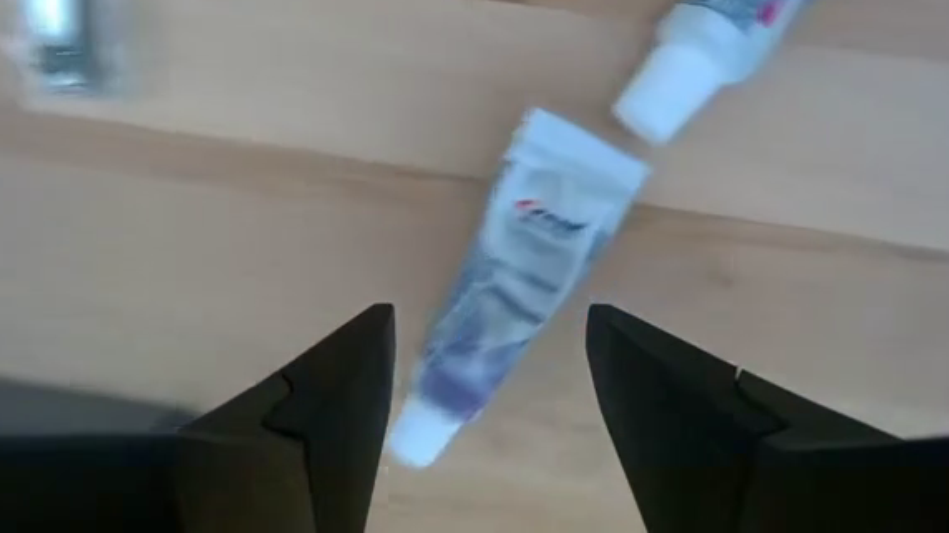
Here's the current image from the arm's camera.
The white-blue-red toothpaste tube at column 506, row 274 sideways from the fingers: how far?
Answer: 5 millimeters right
How deep is the white-blue-red toothpaste tube at column 506, row 274 relative to the fingertips, in the gripper's pointing direction?
Answer: Around 28 millimeters
